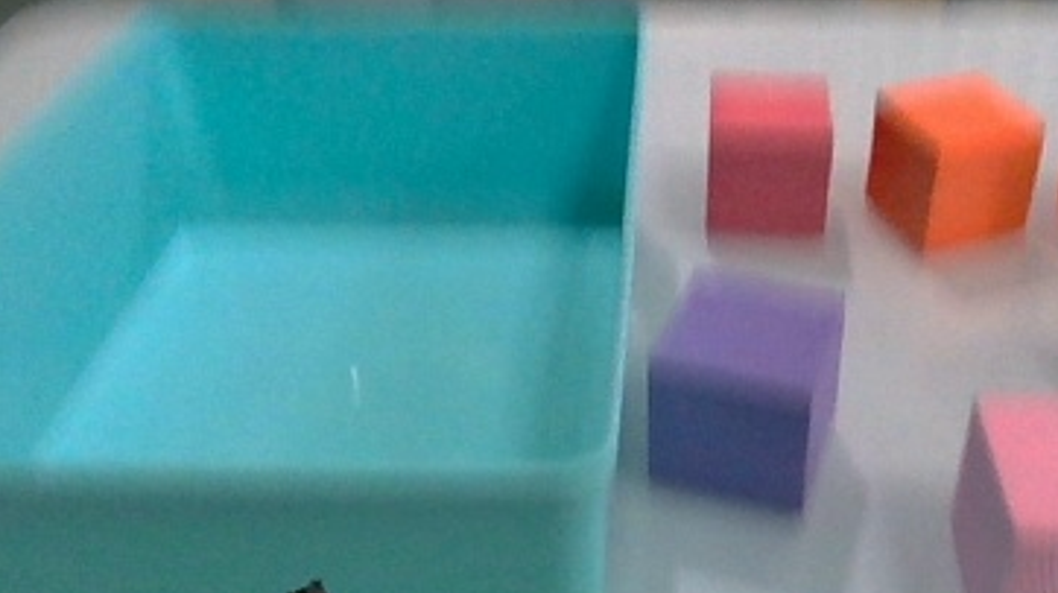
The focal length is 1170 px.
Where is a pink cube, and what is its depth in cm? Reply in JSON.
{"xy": [770, 121], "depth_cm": 54.7}
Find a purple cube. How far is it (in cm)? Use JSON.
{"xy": [749, 352], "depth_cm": 40.3}
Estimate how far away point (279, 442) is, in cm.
46.0
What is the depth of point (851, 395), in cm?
48.7
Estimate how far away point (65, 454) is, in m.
0.450
